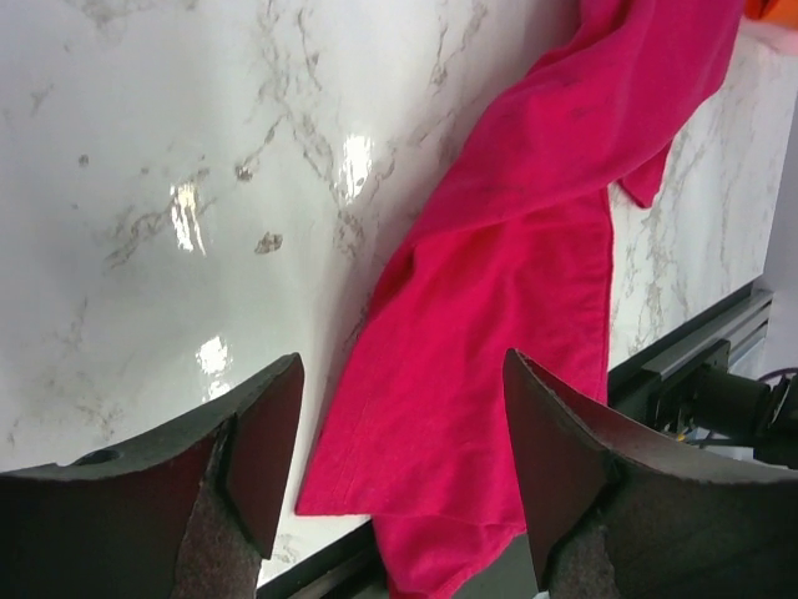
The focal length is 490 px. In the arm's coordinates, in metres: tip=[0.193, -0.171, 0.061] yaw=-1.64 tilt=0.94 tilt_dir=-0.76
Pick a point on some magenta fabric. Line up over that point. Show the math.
Magenta fabric: pixel (503, 267)
Spot straight below the gripper: (312, 328)
Offset right in the picture ≈ 0.101 m
Offset up in the picture ≈ 0.015 m
Picture right, in the arm's axes = (cos(yaw), sin(yaw)) = (cos(-1.64), sin(-1.64)) = (-0.069, -0.998)
Picture up, in the arm's axes = (-sin(yaw), cos(yaw)) = (0.998, -0.069)
Move = offset right × picture right + offset up × picture up = 0.101 × (-0.069, -0.998) + 0.015 × (0.998, -0.069) = (0.008, -0.102) m
Target = tip + move = (0.193, -0.171) + (0.008, -0.102) = (0.201, -0.273) m
Length of the move = √(0.008² + (-0.102)²) = 0.102 m
Lined up before the move (within 0.02 m)? 0.102 ≥ 0.02, so no
